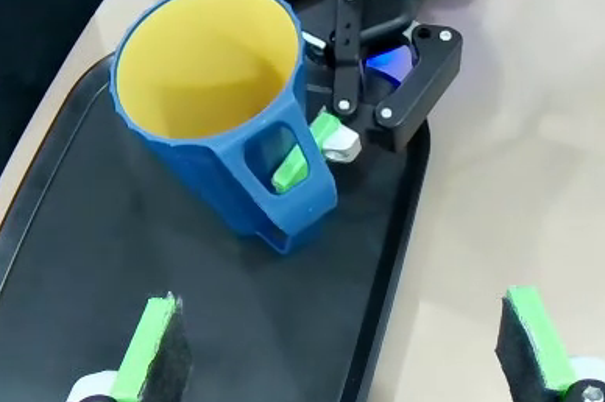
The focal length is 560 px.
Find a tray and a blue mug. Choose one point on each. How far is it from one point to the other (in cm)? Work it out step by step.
Tray: at (100, 234), depth ≈ 33.8 cm
Blue mug: at (208, 83), depth ≈ 25.1 cm
Gap in the image plane ≈ 12.7 cm
Depth gap = 33.8 - 25.1 = 8.7 cm
Total distance = √(gap in the image plane² + depth gap²) = √(12.7² + 8.7²) = 15.4 cm
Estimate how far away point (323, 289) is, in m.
0.303
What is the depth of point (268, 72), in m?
0.250
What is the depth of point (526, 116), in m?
0.344
